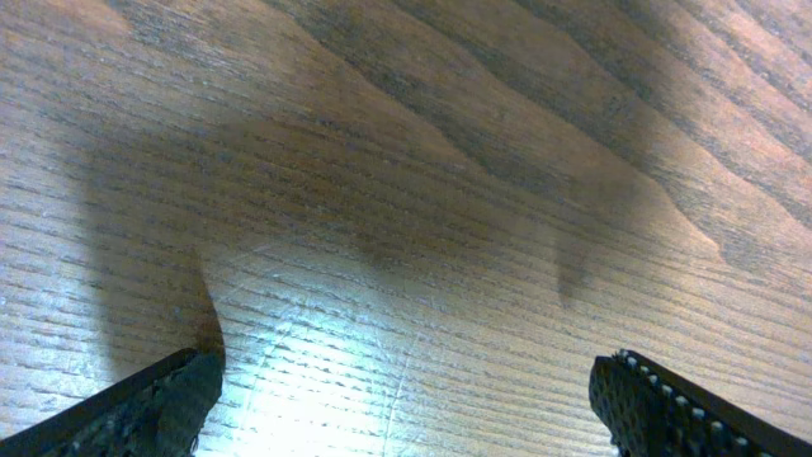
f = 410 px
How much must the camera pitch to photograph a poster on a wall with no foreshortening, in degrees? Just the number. 71
